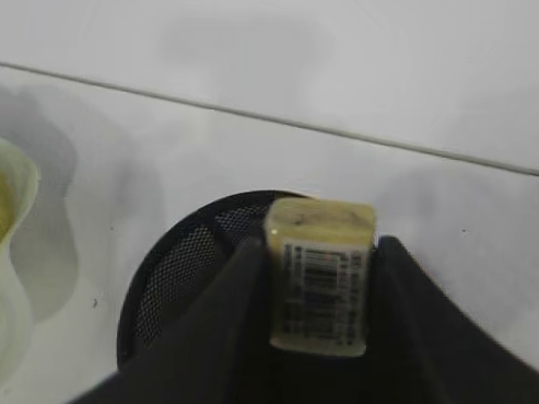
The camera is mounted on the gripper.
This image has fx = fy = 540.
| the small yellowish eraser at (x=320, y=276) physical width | 0.019 m |
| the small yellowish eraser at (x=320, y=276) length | 0.032 m |
